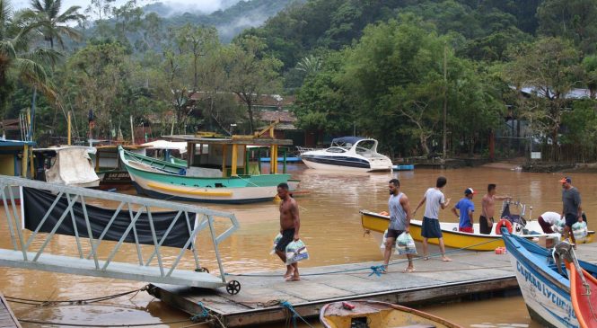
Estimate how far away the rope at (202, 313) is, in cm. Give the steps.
Edge pixels: (201, 302), (194, 320)
True size ~ 25.9 cm
Size in the image = sqrt((201 - 194)**2 + (320 - 302)**2) = 19 px
Focal length ~ 700 px
Distance = focal length * true size / size in the image = 700 * 25.9 / 19 = 954.2 cm
